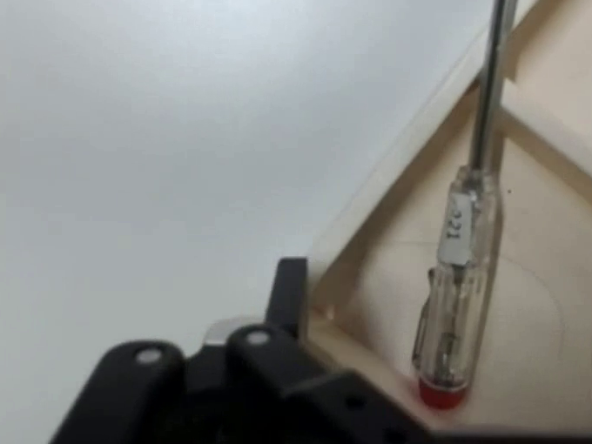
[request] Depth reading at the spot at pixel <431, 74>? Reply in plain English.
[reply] The depth of the spot at pixel <431, 74> is 7.5 inches.
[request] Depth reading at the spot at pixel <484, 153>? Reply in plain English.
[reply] The depth of the spot at pixel <484, 153> is 7.2 inches.
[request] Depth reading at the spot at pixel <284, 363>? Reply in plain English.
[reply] The depth of the spot at pixel <284, 363> is 4.4 inches.
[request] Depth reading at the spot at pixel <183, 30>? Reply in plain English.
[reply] The depth of the spot at pixel <183, 30> is 7.8 inches.
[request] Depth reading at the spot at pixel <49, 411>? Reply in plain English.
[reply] The depth of the spot at pixel <49, 411> is 9.2 inches.
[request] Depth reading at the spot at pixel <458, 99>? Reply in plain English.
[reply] The depth of the spot at pixel <458, 99> is 7.4 inches.
